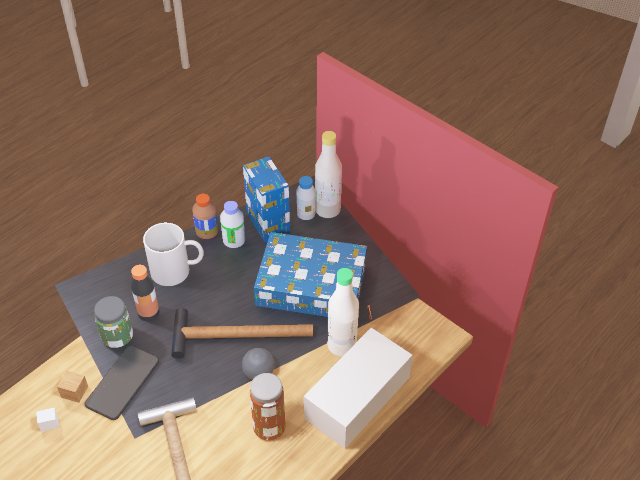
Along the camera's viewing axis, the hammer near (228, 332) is 1.87 m out.
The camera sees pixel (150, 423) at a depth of 1.75 m.
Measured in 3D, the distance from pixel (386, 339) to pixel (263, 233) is 0.42 m.
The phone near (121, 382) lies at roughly 1.81 m from the camera.
